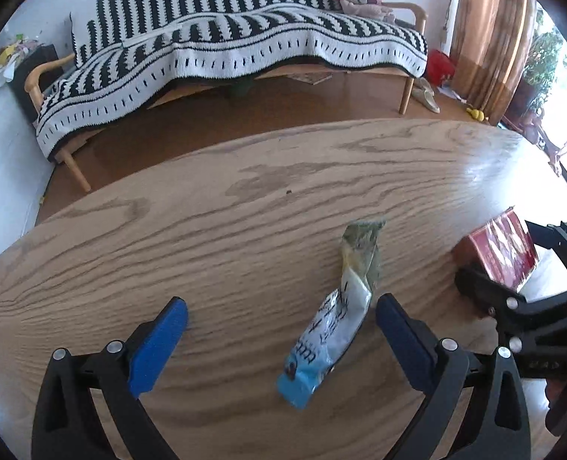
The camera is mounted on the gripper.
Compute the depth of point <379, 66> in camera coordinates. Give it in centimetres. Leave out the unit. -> 68.9
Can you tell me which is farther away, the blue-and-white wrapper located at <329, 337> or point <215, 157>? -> point <215, 157>
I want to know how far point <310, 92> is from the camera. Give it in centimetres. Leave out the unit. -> 115.7
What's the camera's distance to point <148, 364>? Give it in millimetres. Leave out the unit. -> 64
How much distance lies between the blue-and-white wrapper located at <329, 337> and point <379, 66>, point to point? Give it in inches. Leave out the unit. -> 39.1
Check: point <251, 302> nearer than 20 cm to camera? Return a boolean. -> True
